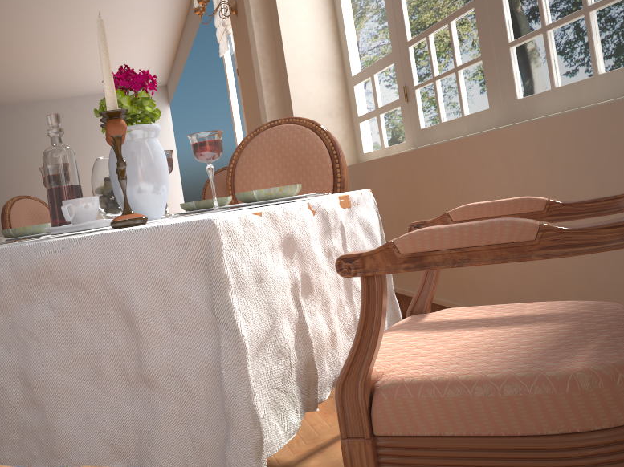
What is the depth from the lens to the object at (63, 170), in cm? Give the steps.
Opposite edges: (48, 114), (69, 223)
True size across the line of sight: about 20.6 cm
Size in pixels = sqrt((69 - 48)^2 + (223 - 114)^2) = 111 px
Focal length: about 710 px
Distance = focal length * true size / size in pixels = 710 * 20.6 / 111 = 131.8 cm
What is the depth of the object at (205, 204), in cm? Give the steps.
Opposite edges: (181, 208), (231, 200)
True size across the line of sight: about 11.3 cm
Size in pixels = sqrt((231 - 181)^2 + (208 - 200)^2) = 51 px
Distance = focal length * true size / size in pixels = 710 * 11.3 / 51 = 157.3 cm
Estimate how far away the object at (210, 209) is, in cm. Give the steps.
Opposite edges: (172, 215), (249, 204)
True size across the line of sight: about 17.3 cm
Size in pixels = sqrt((249 - 172)^2 + (215 - 204)^2) = 78 px
Distance = focal length * true size / size in pixels = 710 * 17.3 / 78 = 157.5 cm
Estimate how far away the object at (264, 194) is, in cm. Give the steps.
Opposite edges: (236, 199), (301, 189)
True size across the line of sight: about 11.4 cm
Size in pixels = sqrt((301 - 236)^2 + (199 - 189)^2) = 66 px
Distance = focal length * true size / size in pixels = 710 * 11.4 / 66 = 122.6 cm
